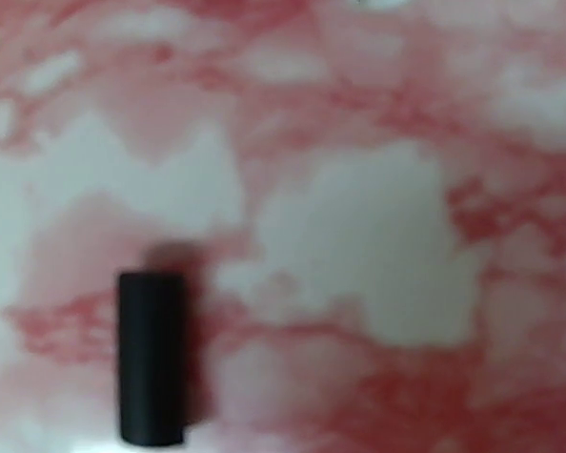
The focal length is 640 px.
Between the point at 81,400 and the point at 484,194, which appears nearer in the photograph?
the point at 484,194

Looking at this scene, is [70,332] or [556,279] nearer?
[556,279]

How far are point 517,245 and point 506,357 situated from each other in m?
0.023

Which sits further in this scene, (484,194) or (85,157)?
(85,157)

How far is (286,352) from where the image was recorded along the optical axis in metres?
0.133

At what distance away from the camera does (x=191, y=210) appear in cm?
13.8

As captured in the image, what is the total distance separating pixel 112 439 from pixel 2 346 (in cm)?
3.8

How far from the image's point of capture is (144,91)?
0.141 metres

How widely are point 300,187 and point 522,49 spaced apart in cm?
5.4

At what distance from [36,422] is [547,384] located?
122 mm

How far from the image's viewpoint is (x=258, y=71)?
134 mm

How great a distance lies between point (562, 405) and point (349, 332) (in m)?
0.048

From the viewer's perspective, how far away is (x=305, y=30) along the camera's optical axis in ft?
0.429

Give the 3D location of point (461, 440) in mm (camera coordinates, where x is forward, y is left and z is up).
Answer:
(123, -37, -45)

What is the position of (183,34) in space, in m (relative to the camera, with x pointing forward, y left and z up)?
(0.138, 0.023, 0.043)

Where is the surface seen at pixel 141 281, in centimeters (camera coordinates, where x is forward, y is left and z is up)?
(12.9, 2.9, -1.1)

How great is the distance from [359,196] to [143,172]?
49mm

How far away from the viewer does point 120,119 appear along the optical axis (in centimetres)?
14.2

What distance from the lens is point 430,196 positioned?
0.125 meters

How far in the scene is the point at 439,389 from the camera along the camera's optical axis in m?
0.124

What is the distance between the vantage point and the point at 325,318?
13.0 cm
